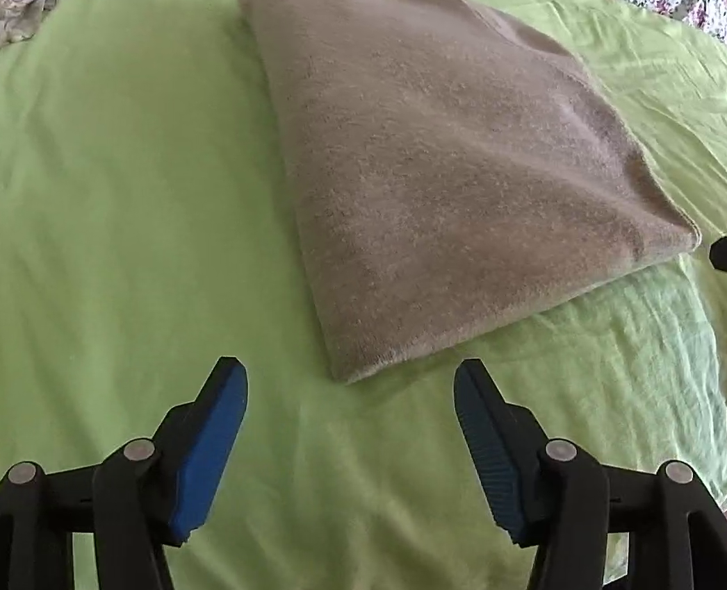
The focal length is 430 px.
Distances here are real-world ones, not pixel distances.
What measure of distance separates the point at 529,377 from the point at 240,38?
329 millimetres

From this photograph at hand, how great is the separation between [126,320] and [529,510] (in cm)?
17.7

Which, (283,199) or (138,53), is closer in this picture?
(283,199)

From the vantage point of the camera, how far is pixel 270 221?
21.5cm

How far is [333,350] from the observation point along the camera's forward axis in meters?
0.171

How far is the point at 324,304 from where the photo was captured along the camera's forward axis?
0.582 ft

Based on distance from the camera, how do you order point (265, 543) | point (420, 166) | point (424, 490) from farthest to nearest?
point (420, 166) → point (424, 490) → point (265, 543)

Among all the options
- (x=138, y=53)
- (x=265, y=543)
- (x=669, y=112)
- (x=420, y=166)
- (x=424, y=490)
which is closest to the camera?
(x=265, y=543)

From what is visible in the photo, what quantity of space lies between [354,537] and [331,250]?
0.118 metres

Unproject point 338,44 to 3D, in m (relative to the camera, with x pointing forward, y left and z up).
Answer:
(0.211, 0.013, 0.140)

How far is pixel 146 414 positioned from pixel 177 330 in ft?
0.133

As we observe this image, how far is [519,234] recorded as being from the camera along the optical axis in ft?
0.627

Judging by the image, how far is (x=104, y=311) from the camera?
0.174m

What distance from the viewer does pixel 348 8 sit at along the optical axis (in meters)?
0.234

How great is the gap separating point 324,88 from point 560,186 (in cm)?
13.4

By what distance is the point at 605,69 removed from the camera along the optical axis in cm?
42.0

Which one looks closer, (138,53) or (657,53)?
(138,53)

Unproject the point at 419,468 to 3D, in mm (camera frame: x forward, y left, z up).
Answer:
(169, -23, -73)

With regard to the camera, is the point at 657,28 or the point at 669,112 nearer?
the point at 669,112

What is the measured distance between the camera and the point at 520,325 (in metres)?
0.208

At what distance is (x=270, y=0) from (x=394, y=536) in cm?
32.5

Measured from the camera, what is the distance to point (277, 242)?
8.21 inches

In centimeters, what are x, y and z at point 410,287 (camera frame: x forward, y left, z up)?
(17.3, -1.9, 0.3)
